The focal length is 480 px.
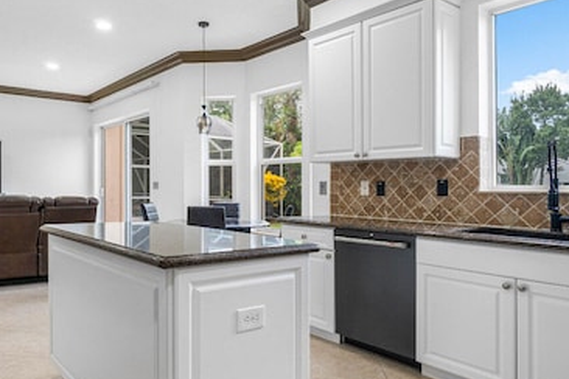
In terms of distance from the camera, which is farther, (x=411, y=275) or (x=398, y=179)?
(x=398, y=179)

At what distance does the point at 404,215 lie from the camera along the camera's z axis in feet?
11.5

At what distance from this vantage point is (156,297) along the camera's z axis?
1.62 m

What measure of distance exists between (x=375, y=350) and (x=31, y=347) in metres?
2.28

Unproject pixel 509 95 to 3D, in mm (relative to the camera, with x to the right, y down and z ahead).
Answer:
(1387, -600, 3164)

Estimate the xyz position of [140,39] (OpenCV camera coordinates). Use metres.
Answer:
(-1.70, -1.77, 5.35)

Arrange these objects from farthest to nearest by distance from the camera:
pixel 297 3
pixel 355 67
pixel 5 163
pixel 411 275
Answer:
pixel 5 163 > pixel 297 3 > pixel 355 67 > pixel 411 275

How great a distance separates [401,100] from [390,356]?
1.63 metres

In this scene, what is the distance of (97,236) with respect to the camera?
205 centimetres

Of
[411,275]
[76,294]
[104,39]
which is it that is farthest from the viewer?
[104,39]

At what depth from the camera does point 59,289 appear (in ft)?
8.21

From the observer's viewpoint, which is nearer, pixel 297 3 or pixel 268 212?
pixel 297 3

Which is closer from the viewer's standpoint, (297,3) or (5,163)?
(297,3)

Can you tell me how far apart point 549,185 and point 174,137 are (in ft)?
14.4

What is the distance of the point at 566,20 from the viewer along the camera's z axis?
2.92 metres

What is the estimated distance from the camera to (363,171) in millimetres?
3778

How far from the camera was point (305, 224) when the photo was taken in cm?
346

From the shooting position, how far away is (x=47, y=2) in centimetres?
414

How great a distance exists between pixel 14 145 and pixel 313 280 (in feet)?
21.8

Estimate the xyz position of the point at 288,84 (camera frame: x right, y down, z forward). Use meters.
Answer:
(0.03, -1.18, 5.29)

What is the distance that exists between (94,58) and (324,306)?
466cm

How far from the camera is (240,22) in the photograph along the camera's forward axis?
16.1 feet

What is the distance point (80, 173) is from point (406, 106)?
7094 millimetres
